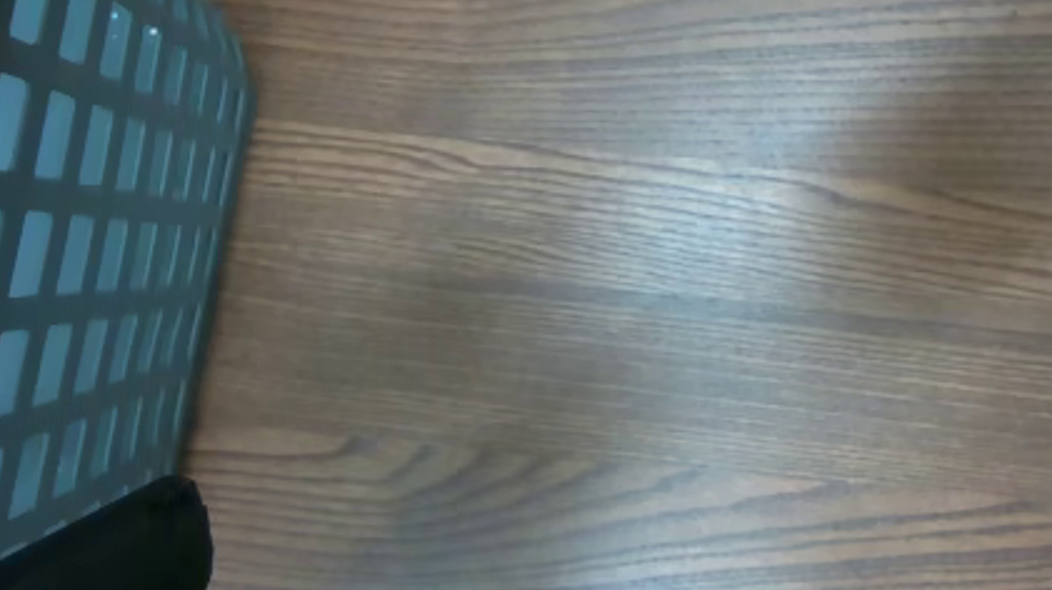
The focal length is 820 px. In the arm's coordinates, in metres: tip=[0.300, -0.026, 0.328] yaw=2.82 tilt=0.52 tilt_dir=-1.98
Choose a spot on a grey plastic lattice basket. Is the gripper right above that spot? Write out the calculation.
Grey plastic lattice basket: pixel (36, 98)
Spot straight below the gripper: (583, 340)
Gap right in the picture ≈ -0.161 m
Gap up in the picture ≈ 0.080 m
Picture right, in the arm's axes = (cos(yaw), sin(yaw)) = (cos(2.82), sin(2.82)) = (-0.949, 0.316)
Picture up, in the arm's axes = (-sin(yaw), cos(yaw)) = (-0.316, -0.949)
Move = gap right × picture right + gap up × picture up = -0.161 × (-0.949, 0.316) + 0.080 × (-0.316, -0.949) = (0.128, -0.127) m
New position = tip + move = (0.300, -0.026) + (0.128, -0.127) = (0.428, -0.153) m
Length of the move = √(0.128² + (-0.127)²) = 0.180 m
Lined up (within 0.02 m)? 0.180 ≥ 0.02, so no
